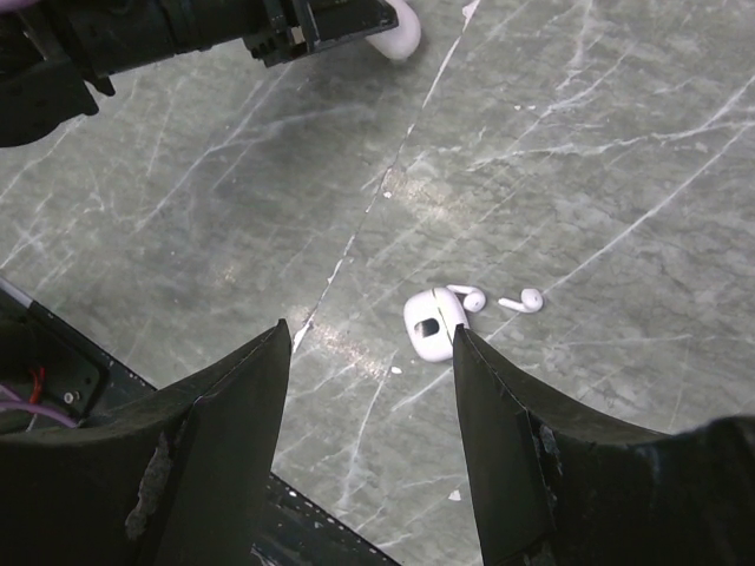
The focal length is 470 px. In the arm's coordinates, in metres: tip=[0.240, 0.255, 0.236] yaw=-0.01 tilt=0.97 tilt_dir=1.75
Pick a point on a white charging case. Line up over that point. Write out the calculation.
White charging case: pixel (433, 313)
Where the gripper would land: (457, 321)
Gap right in the picture ≈ -0.014 m
Gap up in the picture ≈ 0.007 m
Picture right, in the arm's axes = (cos(yaw), sin(yaw)) = (cos(-0.01), sin(-0.01)) = (1.000, -0.010)
Picture up, in the arm's axes = (-sin(yaw), cos(yaw)) = (0.010, 1.000)
Move = gap right × picture right + gap up × picture up = -0.014 × (1.000, -0.010) + 0.007 × (0.010, 1.000) = (-0.014, 0.007) m
Target = tip + move = (0.240, 0.255) + (-0.014, 0.007) = (0.226, 0.262) m
Length of the move = √((-0.014)² + 0.007²) = 0.016 m
Lined up already (within 0.02 m)? 0.016 < 0.02, so yes
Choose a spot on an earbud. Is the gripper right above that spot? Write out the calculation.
Earbud: pixel (533, 301)
Where the gripper would land: (457, 321)
Gap right in the picture ≈ 0.058 m
Gap up in the picture ≈ 0.016 m
Picture right, in the arm's axes = (cos(yaw), sin(yaw)) = (cos(-0.01), sin(-0.01)) = (1.000, -0.010)
Picture up, in the arm's axes = (-sin(yaw), cos(yaw)) = (0.010, 1.000)
Move = gap right × picture right + gap up × picture up = 0.058 × (1.000, -0.010) + 0.016 × (0.010, 1.000) = (0.058, 0.015) m
Target = tip + move = (0.240, 0.255) + (0.058, 0.015) = (0.298, 0.270) m
Length of the move = √(0.058² + 0.015²) = 0.060 m
Lined up (within 0.02 m)? 0.060 ≥ 0.02, so no
